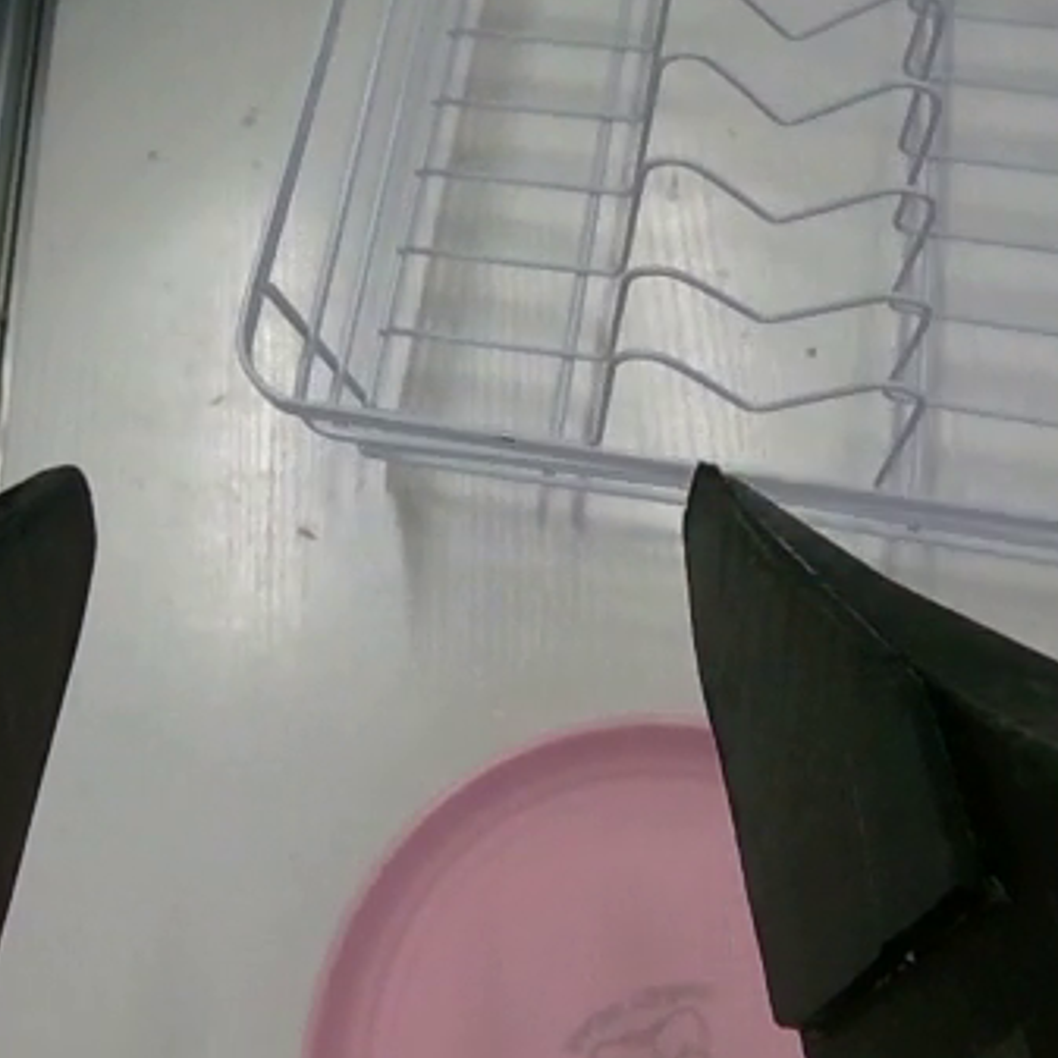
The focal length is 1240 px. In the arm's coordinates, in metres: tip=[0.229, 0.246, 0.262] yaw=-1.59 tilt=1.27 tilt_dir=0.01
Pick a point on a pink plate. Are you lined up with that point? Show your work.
Pink plate: at (544, 952)
Spot straight below the gripper: (489, 722)
Error right in the image ≈ 0.015 m
Error up in the image ≈ -0.065 m
Image right, in the arm's axes = (cos(yaw), sin(yaw)) = (cos(-1.59), sin(-1.59)) = (-0.019, -1.000)
Image up, in the arm's axes = (-sin(yaw), cos(yaw)) = (1.000, -0.019)
Move = error right · image right + error up · image up = 0.015 · (-0.019, -1.000) + (-0.065) · (1.000, -0.019) = (-0.065, -0.014) m
New position = tip + move = (0.229, 0.246) + (-0.065, -0.014) = (0.164, 0.232) m
Distance to move = √((-0.065)² + (-0.014)²) = 0.066 m
Lined up (within 0.02 m)? 0.066 ≥ 0.02, so no
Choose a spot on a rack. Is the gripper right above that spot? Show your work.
Rack: at (795, 114)
Spot straight below the gripper: (489, 722)
Error right in the image ≈ 0.114 m
Error up in the image ≈ 0.212 m
Image right, in the arm's axes = (cos(yaw), sin(yaw)) = (cos(-1.59), sin(-1.59)) = (-0.019, -1.000)
Image up, in the arm's axes = (-sin(yaw), cos(yaw)) = (1.000, -0.019)
Move = error right · image right + error up · image up = 0.114 · (-0.019, -1.000) + 0.212 · (1.000, -0.019) = (0.210, -0.118) m
New position = tip + move = (0.229, 0.246) + (0.210, -0.118) = (0.439, 0.128) m
Distance to move = √(0.210² + (-0.118)²) = 0.241 m
Lined up (within 0.02 m)? 0.241 ≥ 0.02, so no
